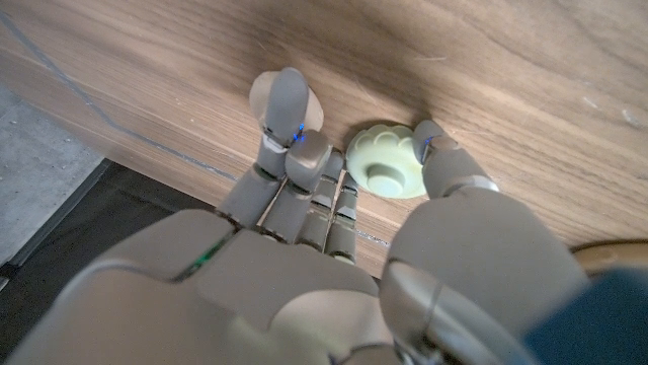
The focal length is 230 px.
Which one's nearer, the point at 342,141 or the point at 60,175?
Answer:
point at 342,141
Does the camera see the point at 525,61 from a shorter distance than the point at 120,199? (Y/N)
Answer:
Y
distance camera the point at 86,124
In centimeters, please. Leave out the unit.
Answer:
29.1
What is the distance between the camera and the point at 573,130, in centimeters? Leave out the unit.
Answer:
9.4
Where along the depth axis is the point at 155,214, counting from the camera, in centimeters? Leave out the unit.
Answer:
54.6
